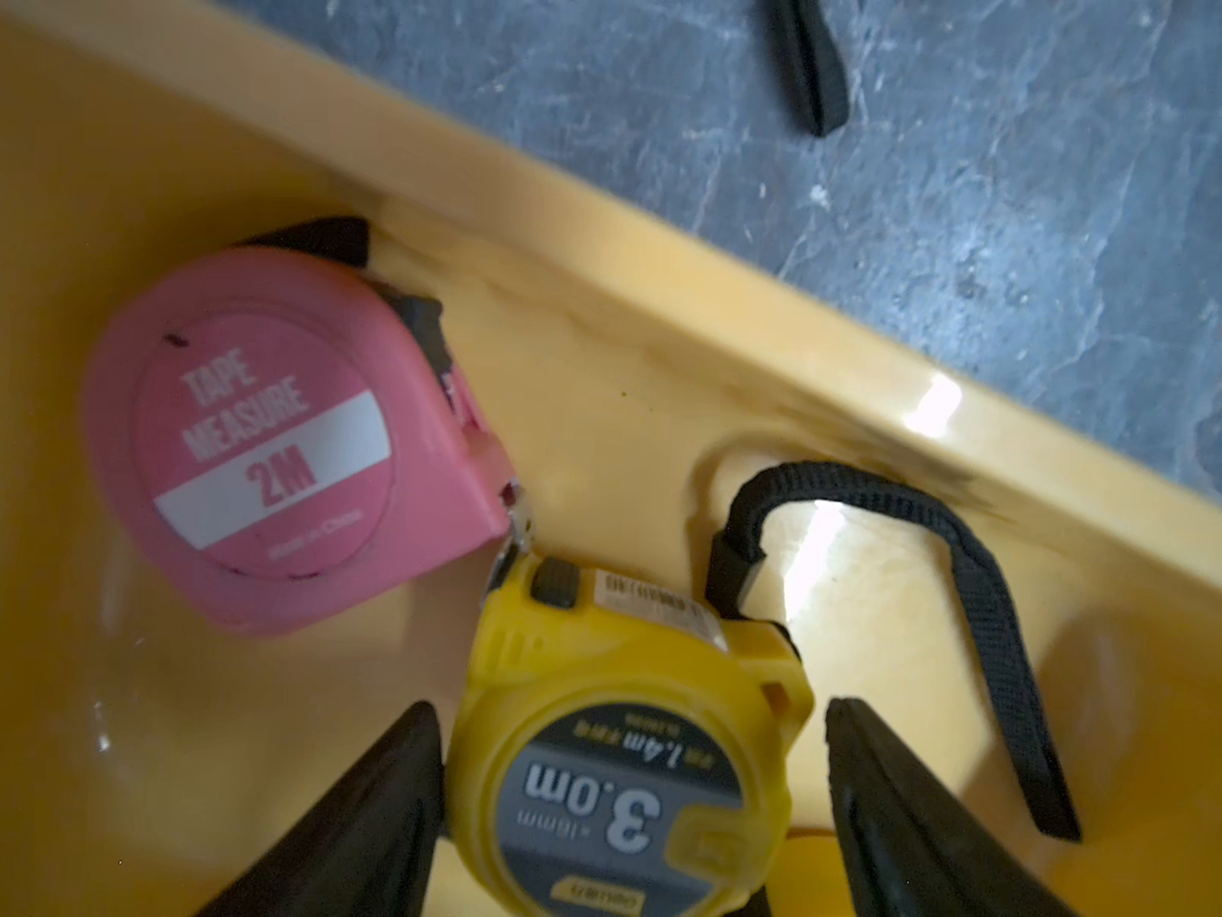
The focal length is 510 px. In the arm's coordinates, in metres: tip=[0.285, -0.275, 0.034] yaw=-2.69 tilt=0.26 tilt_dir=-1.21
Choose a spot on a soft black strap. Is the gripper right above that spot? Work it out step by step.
Soft black strap: at (792, 482)
Spot straight below the gripper: (628, 734)
Error right in the picture: about 0.033 m
Error up in the picture: about 0.042 m
Picture right, in the arm's axes = (cos(yaw), sin(yaw)) = (cos(-2.69), sin(-2.69)) = (-0.900, -0.436)
Picture up, in the arm's axes = (-sin(yaw), cos(yaw)) = (0.436, -0.900)
Move = error right * picture right + error up * picture up = 0.033 * (-0.900, -0.436) + 0.042 * (0.436, -0.900) = (-0.011, -0.052) m
Goal = tip + move = (0.285, -0.275) + (-0.011, -0.052) = (0.274, -0.327) m
Distance to move = sqrt((-0.011)^2 + (-0.052)^2) = 0.053 m
Lined up (within 0.02 m)? 0.053 >= 0.02, so no
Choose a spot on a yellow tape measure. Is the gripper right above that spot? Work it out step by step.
Yellow tape measure: at (634, 711)
Spot straight below the gripper: (628, 734)
Error right in the picture: about 0.001 m
Error up in the picture: about 0.017 m
Picture right, in the arm's axes = (cos(yaw), sin(yaw)) = (cos(-2.69), sin(-2.69)) = (-0.900, -0.436)
Picture up, in the arm's axes = (-sin(yaw), cos(yaw)) = (0.436, -0.900)
Move = error right * picture right + error up * picture up = 0.001 * (-0.900, -0.436) + 0.017 * (0.436, -0.900) = (0.007, -0.016) m
Goal = tip + move = (0.285, -0.275) + (0.007, -0.016) = (0.292, -0.291) m
Distance to move = sqrt(0.007^2 + (-0.016)^2) = 0.017 m
Lined up (within 0.02 m)? 0.017 < 0.02, so yes
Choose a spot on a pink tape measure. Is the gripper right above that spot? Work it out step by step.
Pink tape measure: at (303, 469)
Spot straight below the gripper: (628, 734)
Error right in the picture: about -0.049 m
Error up in the picture: about 0.049 m
Picture right, in the arm's axes = (cos(yaw), sin(yaw)) = (cos(-2.69), sin(-2.69)) = (-0.900, -0.436)
Picture up, in the arm's axes = (-sin(yaw), cos(yaw)) = (0.436, -0.900)
Move = error right * picture right + error up * picture up = -0.049 * (-0.900, -0.436) + 0.049 * (0.436, -0.900) = (0.065, -0.023) m
Goal = tip + move = (0.285, -0.275) + (0.065, -0.023) = (0.350, -0.298) m
Distance to move = sqrt(0.065^2 + (-0.023)^2) = 0.069 m
Lined up (within 0.02 m)? 0.069 >= 0.02, so no
